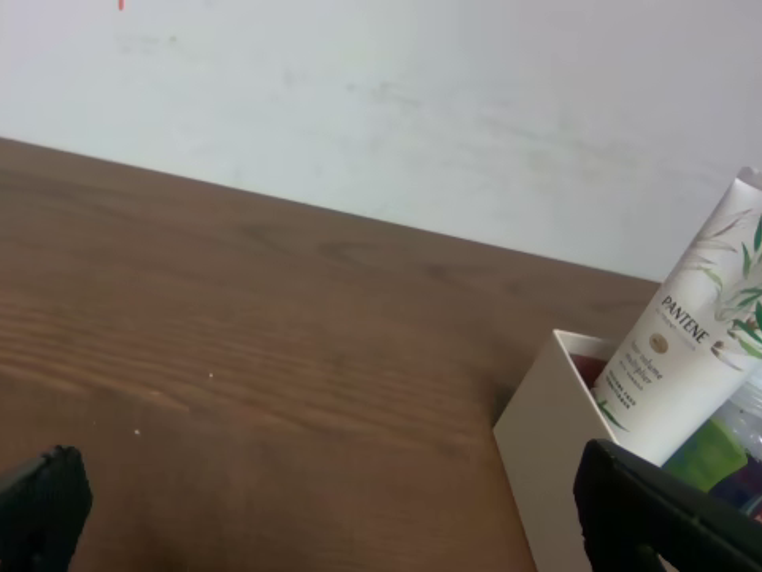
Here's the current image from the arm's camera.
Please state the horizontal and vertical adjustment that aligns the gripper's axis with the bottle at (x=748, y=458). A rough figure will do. Right by 8 inches, then down by 5 inches
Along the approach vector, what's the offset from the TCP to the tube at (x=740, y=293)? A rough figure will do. Approximately 5 inches
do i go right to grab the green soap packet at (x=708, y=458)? Yes
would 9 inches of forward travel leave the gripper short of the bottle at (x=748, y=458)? No
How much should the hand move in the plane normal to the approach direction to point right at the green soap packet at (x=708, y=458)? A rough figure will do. Right by 8 inches, then down by 5 inches
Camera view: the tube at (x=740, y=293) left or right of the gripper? Right
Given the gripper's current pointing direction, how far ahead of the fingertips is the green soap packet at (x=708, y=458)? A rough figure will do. Approximately 5 inches
